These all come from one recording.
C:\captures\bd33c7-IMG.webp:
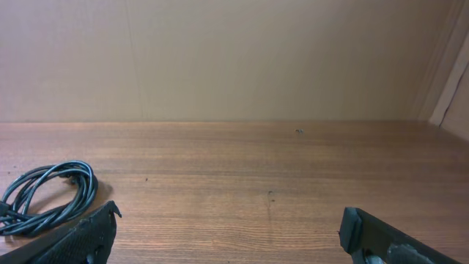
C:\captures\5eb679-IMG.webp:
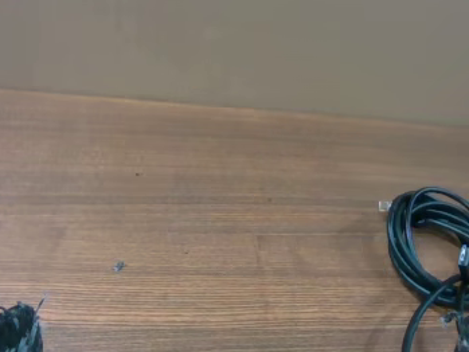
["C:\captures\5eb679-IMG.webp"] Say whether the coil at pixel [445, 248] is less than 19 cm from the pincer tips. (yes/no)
No

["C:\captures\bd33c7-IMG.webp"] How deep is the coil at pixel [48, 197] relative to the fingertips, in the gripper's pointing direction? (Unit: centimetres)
21.9 cm

